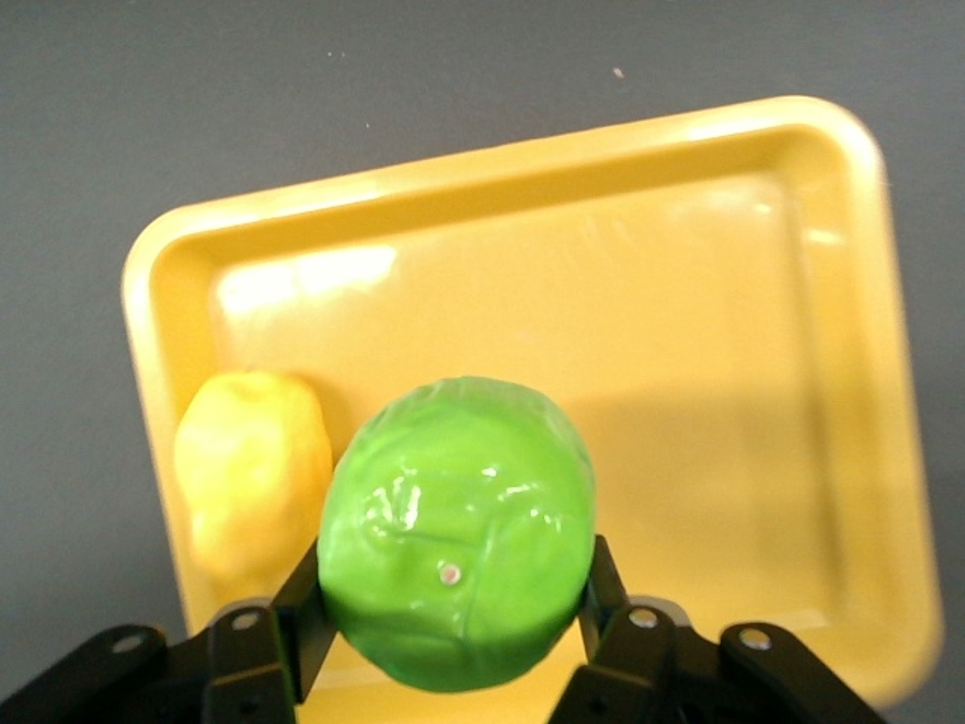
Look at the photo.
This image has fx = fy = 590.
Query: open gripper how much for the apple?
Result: ~0.059 meters
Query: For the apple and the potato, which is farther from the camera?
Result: the potato
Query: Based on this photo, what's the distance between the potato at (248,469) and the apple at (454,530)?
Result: ~0.146 meters
